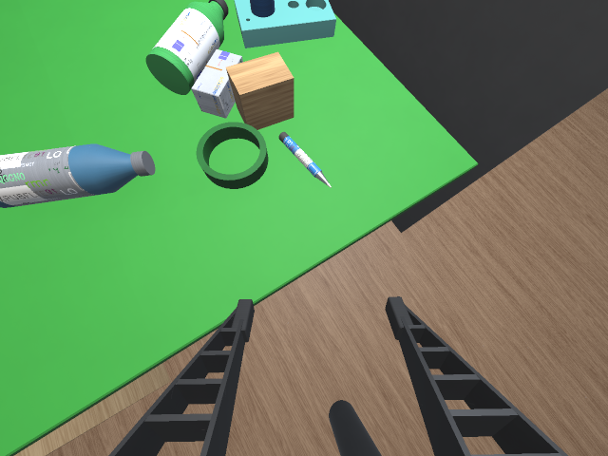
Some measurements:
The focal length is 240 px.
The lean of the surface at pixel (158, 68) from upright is 0°.
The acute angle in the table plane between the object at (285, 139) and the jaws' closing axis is 51°.
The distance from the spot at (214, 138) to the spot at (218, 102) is 52 mm.
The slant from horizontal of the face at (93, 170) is 45°.
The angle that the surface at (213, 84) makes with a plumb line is 90°.
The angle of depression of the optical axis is 71°.
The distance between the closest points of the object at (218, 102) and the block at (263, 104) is 8 mm.
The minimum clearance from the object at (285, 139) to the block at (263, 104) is 27 mm.
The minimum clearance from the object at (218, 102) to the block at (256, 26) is 69 mm.
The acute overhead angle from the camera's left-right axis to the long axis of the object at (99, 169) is 11°.
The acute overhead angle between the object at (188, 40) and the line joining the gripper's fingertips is 70°.
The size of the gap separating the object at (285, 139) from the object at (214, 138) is 24 mm.
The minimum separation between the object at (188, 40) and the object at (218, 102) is 17 mm.
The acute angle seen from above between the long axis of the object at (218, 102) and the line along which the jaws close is 71°.
